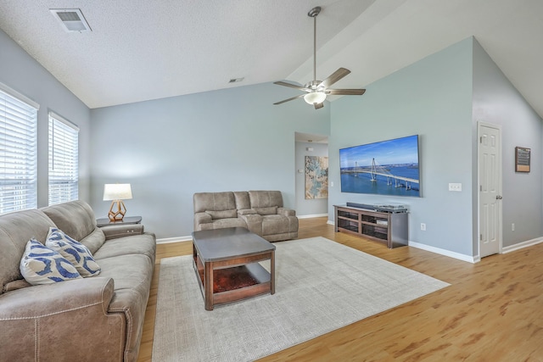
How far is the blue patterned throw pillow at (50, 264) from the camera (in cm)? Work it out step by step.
Opposite edges: (26, 244), (81, 276)
True size ≈ 41.1 cm
Size in the image = √((81 - 26)² + (276 - 244)²) = 64 px
Focal length ≈ 230 px
Distance = focal length · true size / size in the image = 230 · 41.1 / 64 = 147.7 cm
